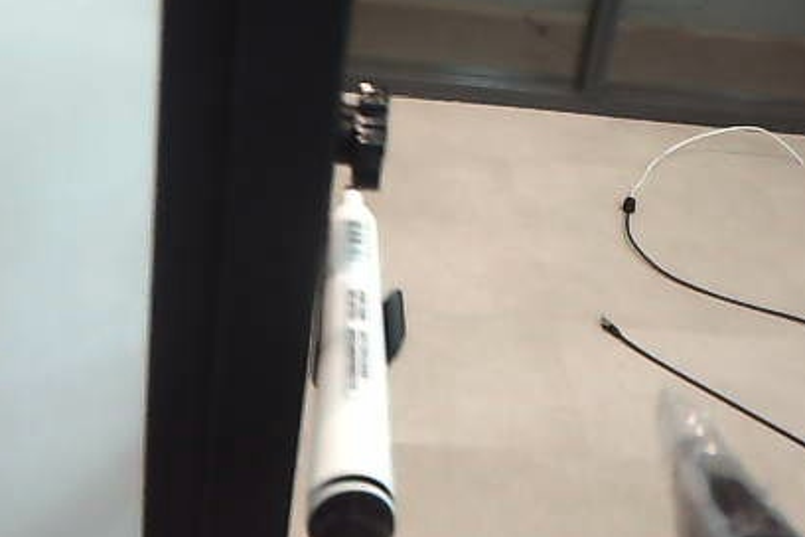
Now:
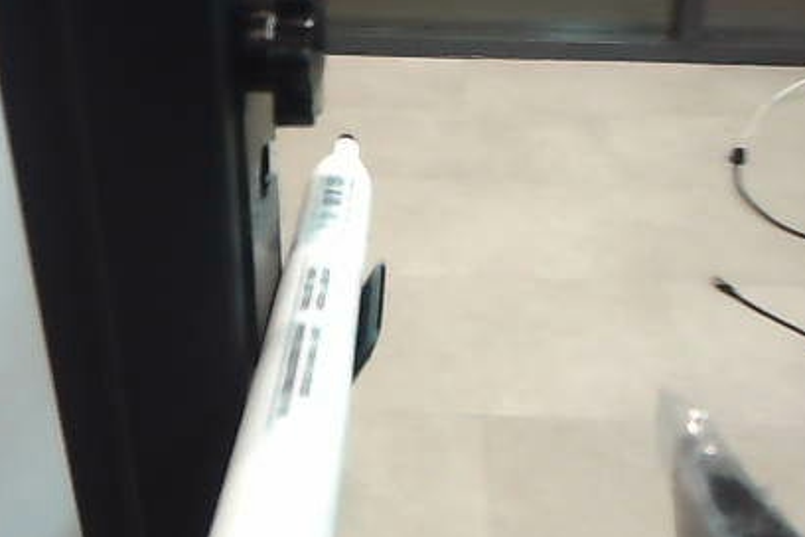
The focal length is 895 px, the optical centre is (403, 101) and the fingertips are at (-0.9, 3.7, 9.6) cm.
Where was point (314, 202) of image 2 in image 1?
[341, 240]
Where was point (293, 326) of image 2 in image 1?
[347, 330]
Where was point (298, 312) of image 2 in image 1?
[348, 321]
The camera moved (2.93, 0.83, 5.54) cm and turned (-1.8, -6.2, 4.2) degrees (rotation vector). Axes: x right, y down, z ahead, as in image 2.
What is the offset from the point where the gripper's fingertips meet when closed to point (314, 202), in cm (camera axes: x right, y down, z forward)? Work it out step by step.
Match in image 1: (341, 240)
Lens distortion: small
Without the rotation = (341, 240) rotated by (1.8, 6.2, -4.2) degrees = (447, 212)
Disparity in x = 447 - 314 = 133 px
Pixels from centre = 447 - 403 = 44 px
Depth = (focal length * move right - pixels from centre * move ahead) / disparity = (895 * 2.93 - 44 * 5.54) / 133 = (2622.35 - 243.76) / 133 = 2378.59 / 133 = 17.9 cm
Right of the camera = (x - centre x) * depth / focal length = (314 - 403) * 17.9 / 895 = -1.8 cm
Down from the camera = (y - centre y) * depth / focal length = (202 - 101) * 17.9 / 895 = 2.0 cm
Offset = (right, down, depth) - fingertips = (-1.8, 2.0, 17.9) - (-0.9, 3.7, 9.6) = (-0.9, -1.7, 8.3) cm
Would closing now pinch that exact spot? no
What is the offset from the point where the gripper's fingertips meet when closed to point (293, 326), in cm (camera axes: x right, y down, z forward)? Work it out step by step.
Match in image 1: (347, 330)
Lens distortion: small
Without the rotation = (347, 330) rotated by (1.8, 6.2, -4.2) degrees = (460, 300)
Disparity in x = 460 - 293 = 167 px
Pixels from centre = 460 - 403 = 57 px
Depth = (focal length * move right - pixels from centre * move ahead) / disparity = (895 * 2.93 - 57 * 5.54) / 167 = (2622.35 - 315.78) / 167 = 2306.57 / 167 = 13.8 cm
Right of the camera = (x - centre x) * depth / focal length = (293 - 403) * 13.8 / 895 = -1.7 cm
Down from the camera = (y - centre y) * depth / focal length = (326 - 101) * 13.8 / 895 = 3.5 cm
Offset = (right, down, depth) - fingertips = (-1.7, 3.5, 13.8) - (-0.9, 3.7, 9.6) = (-0.8, -0.2, 4.2) cm
Would closing now pinch that exact spot? no
